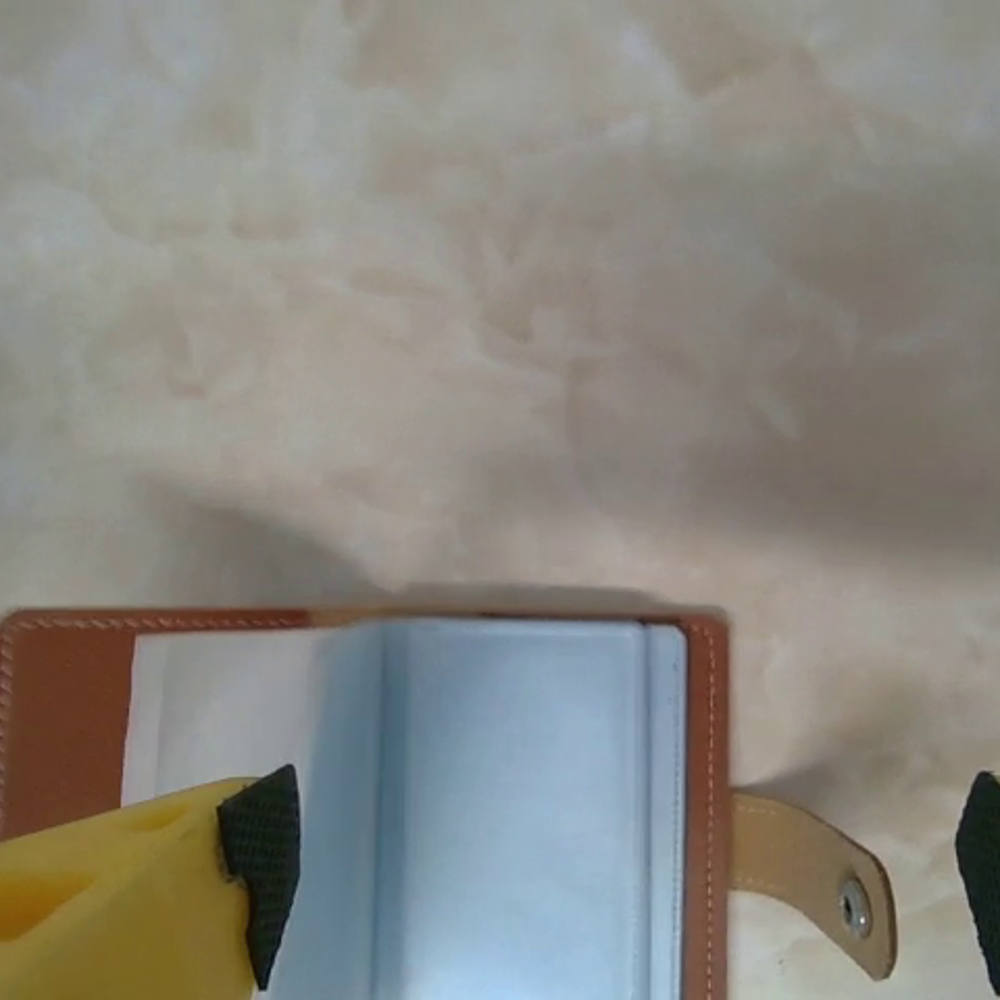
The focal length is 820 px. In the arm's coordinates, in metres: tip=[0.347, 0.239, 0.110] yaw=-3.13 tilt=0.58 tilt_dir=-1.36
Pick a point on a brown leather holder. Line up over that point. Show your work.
Brown leather holder: pixel (59, 707)
Where the gripper would land: (676, 708)
Error right in the picture ≈ -0.156 m
Error up in the picture ≈ -0.002 m
Picture right, in the arm's axes = (cos(yaw), sin(yaw)) = (cos(-3.13), sin(-3.13)) = (-1.000, -0.012)
Picture up, in the arm's axes = (-sin(yaw), cos(yaw)) = (0.012, -1.000)
Move = error right × picture right + error up × picture up = -0.156 × (-1.000, -0.012) + (-0.002) × (0.012, -1.000) = (0.156, 0.004) m
New position = tip + move = (0.347, 0.239) + (0.156, 0.004) = (0.503, 0.243) m
Length of the move = √(0.156² + 0.004²) = 0.156 m
Lined up before the move (within 0.02 m)? 0.156 ≥ 0.02, so no
